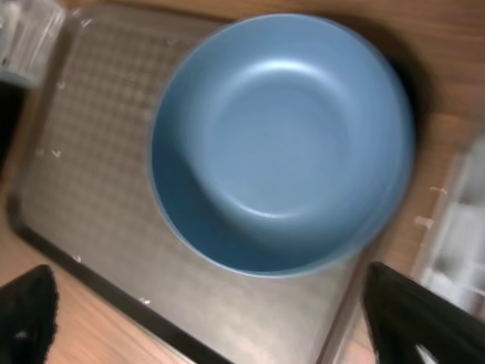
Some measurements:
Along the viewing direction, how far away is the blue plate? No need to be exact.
314 mm
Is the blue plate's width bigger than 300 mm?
nope
